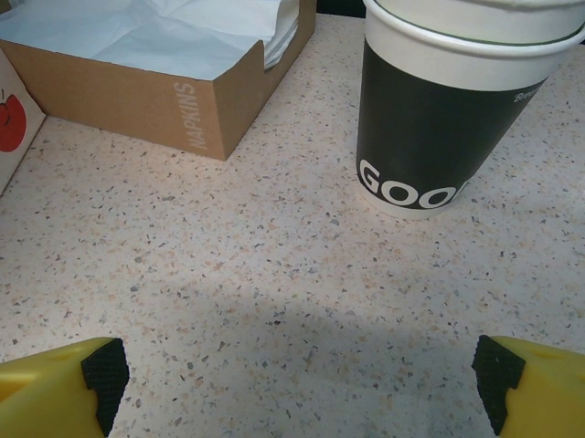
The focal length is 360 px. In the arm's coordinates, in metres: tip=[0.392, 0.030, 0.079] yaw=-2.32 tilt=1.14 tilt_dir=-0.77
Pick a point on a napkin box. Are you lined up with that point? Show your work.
Napkin box: at (174, 87)
Going straight down, the gripper lands at: (291, 413)
Error right in the picture ≈ -0.069 m
Error up in the picture ≈ 0.159 m
Picture right, in the arm's axes = (cos(yaw), sin(yaw)) = (cos(-2.32), sin(-2.32)) = (-0.681, -0.732)
Picture up, in the arm's axes = (-sin(yaw), cos(yaw)) = (0.732, -0.681)
Move = error right × picture right + error up × picture up = -0.069 × (-0.681, -0.732) + 0.159 × (0.732, -0.681) = (0.163, -0.058) m
Target = tip + move = (0.392, 0.030) + (0.163, -0.058) = (0.555, -0.028) m
Distance to move = √(0.163² + (-0.058)²) = 0.173 m
Lined up (within 0.02 m)? 0.173 ≥ 0.02, so no
